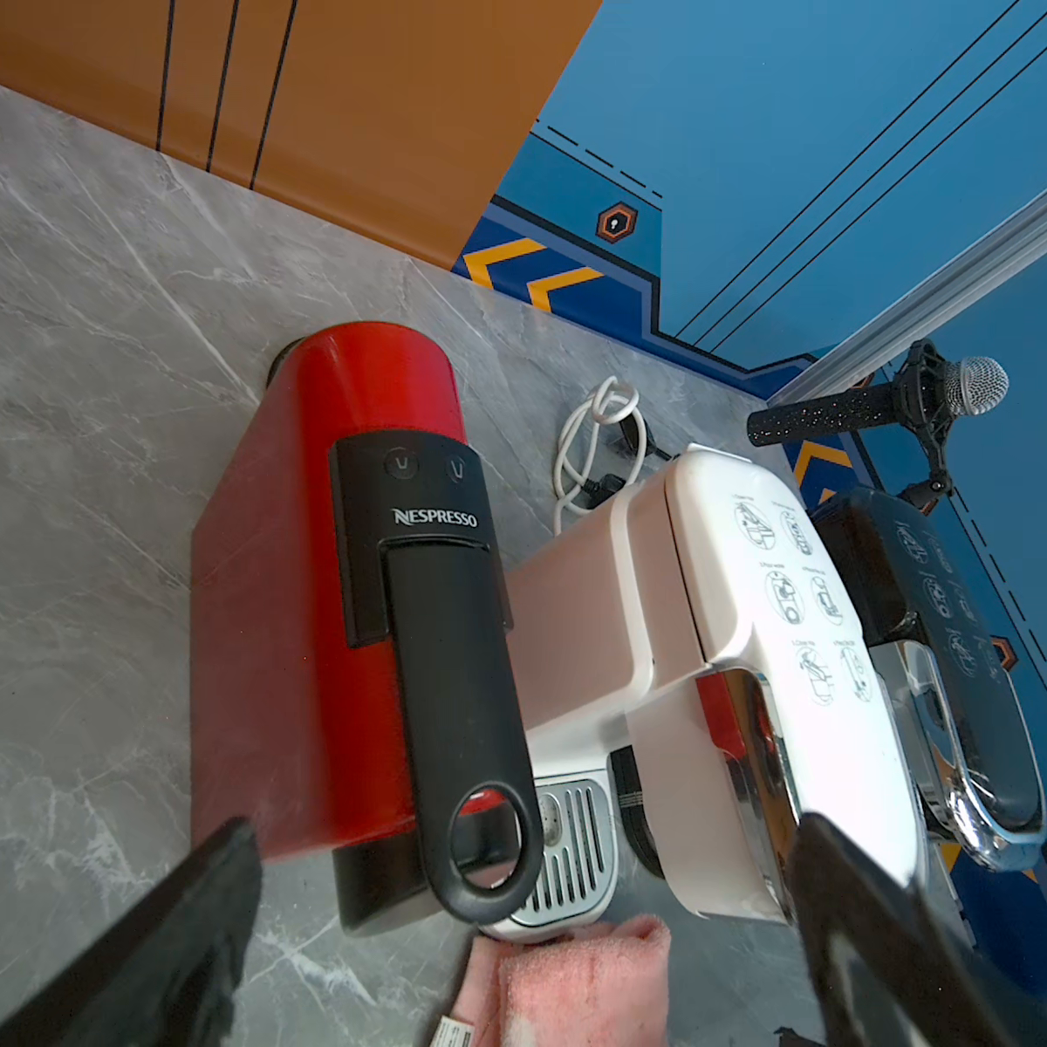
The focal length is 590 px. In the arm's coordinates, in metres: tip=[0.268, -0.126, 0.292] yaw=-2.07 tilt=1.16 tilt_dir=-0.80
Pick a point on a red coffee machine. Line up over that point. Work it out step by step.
Red coffee machine: at (359, 732)
Going straight down, the gripper lands at: (212, 910)
Error right in the picture ≈ 0.001 m
Error up in the picture ≈ 0.039 m
Picture right, in the arm's axes = (cos(yaw), sin(yaw)) = (cos(-2.07), sin(-2.07)) = (-0.479, -0.878)
Picture up, in the arm's axes = (-sin(yaw), cos(yaw)) = (0.878, -0.479)
Move = error right × picture right + error up × picture up = 0.001 × (-0.479, -0.878) + 0.039 × (0.878, -0.479) = (0.034, -0.020) m
Target = tip + move = (0.268, -0.126) + (0.034, -0.020) = (0.302, -0.146) m
Distance to move = √(0.034² + (-0.020)²) = 0.039 m
Already lined up (within 0.02 m)? 0.039 ≥ 0.02, so no
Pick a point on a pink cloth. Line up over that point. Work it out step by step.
Pink cloth: at (579, 990)
Going straight down, the gripper lands at: (212, 910)
Error right in the picture ≈ 0.192 m
Error up in the picture ≈ -0.033 m
Picture right, in the arm's axes = (cos(yaw), sin(yaw)) = (cos(-2.07), sin(-2.07)) = (-0.479, -0.878)
Picture up, in the arm's axes = (-sin(yaw), cos(yaw)) = (0.878, -0.479)
Move = error right × picture right + error up × picture up = 0.192 × (-0.479, -0.878) + (-0.033) × (0.878, -0.479) = (-0.121, -0.153) m
Target = tip + move = (0.268, -0.126) + (-0.121, -0.153) = (0.147, -0.279) m
Distance to move = √((-0.121)² + (-0.153)²) = 0.195 m
Already lined up (within 0.02 m)? 0.195 ≥ 0.02, so no
